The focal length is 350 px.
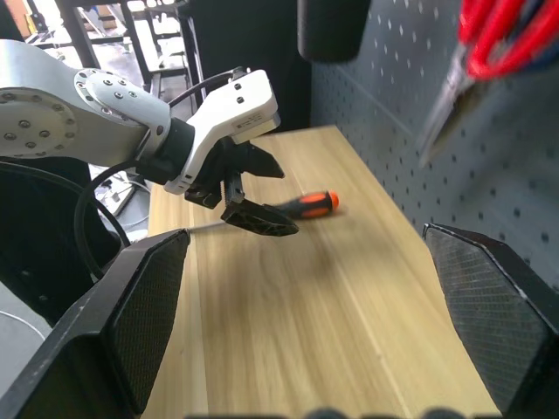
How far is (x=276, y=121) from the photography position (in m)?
0.265

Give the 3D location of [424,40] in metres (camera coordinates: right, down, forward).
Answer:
(0.130, -0.147, 0.295)

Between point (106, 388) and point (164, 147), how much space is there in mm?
215

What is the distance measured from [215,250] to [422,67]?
266 mm

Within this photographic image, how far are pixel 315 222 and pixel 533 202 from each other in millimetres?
205

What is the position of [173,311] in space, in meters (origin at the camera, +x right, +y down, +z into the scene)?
(-0.027, 0.027, 0.090)

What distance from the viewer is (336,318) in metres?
0.295

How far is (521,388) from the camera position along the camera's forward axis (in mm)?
64

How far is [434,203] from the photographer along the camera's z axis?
329 millimetres

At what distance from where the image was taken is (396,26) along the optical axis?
0.334m

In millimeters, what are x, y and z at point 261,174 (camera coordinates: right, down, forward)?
(-13, -35, 336)

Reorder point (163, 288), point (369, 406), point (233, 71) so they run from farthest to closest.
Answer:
1. point (233, 71)
2. point (369, 406)
3. point (163, 288)

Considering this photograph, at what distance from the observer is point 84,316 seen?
62 millimetres

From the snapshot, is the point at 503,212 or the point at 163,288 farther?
the point at 503,212

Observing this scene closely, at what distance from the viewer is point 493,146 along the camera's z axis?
0.247m

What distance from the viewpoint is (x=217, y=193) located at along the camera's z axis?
299mm

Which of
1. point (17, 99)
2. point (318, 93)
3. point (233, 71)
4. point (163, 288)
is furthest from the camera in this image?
point (318, 93)

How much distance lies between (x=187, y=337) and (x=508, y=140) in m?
0.287

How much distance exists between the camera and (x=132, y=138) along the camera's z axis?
0.793 ft

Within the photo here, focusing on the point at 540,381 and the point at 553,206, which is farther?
the point at 553,206

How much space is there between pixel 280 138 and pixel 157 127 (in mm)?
307
